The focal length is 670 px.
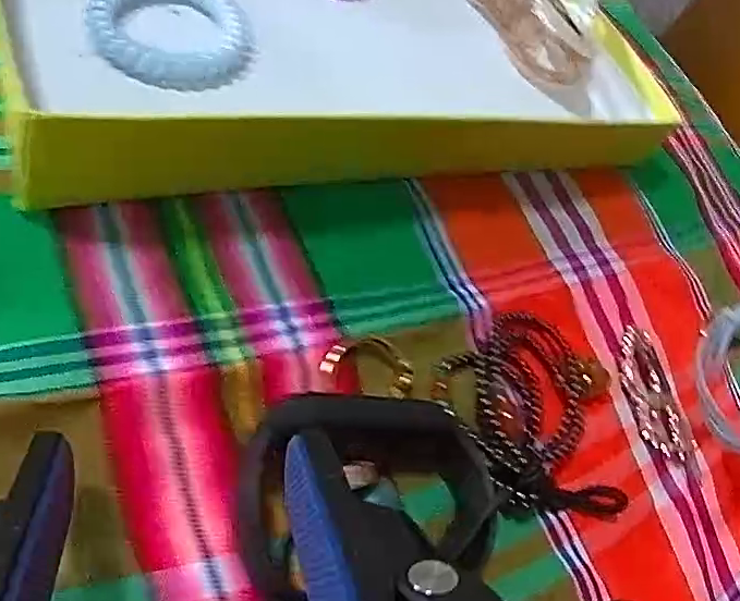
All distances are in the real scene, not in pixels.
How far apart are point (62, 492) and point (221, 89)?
138 millimetres

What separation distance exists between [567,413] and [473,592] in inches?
4.84

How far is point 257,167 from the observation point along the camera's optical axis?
174 millimetres

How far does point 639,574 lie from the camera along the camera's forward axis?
0.186 metres

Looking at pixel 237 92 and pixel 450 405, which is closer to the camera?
pixel 450 405

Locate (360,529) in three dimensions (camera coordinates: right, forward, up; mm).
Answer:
(0, 94, -33)

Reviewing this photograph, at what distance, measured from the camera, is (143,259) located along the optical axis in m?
0.159

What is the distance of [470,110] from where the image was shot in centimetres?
25.2

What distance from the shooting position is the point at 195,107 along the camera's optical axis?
18.9 centimetres

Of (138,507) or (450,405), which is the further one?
(450,405)

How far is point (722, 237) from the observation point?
1.034ft

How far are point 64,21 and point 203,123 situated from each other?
0.277 feet

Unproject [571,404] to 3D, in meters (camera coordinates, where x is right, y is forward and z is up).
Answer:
(0.063, 0.198, -0.031)

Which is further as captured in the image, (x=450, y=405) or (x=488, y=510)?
(x=450, y=405)

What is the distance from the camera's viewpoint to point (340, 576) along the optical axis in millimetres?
85

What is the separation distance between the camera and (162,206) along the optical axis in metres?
0.170

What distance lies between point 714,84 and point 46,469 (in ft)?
4.560
